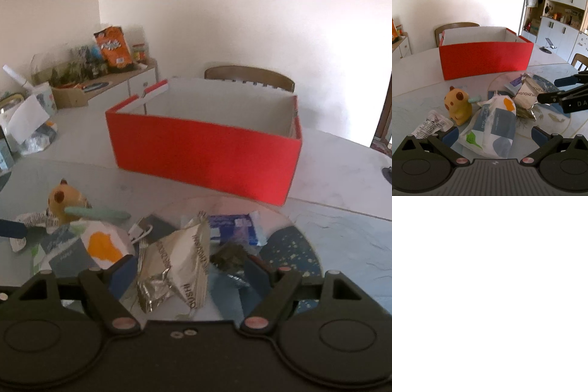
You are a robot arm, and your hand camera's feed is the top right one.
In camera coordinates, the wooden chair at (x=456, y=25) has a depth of 35.7 in.
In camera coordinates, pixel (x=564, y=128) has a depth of 8.8 in.
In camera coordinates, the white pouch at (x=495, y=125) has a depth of 6.6 in.
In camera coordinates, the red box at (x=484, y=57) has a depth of 11.7 in.
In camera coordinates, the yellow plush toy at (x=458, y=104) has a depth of 6.9 in.
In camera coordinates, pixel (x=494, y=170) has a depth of 2.0 in.
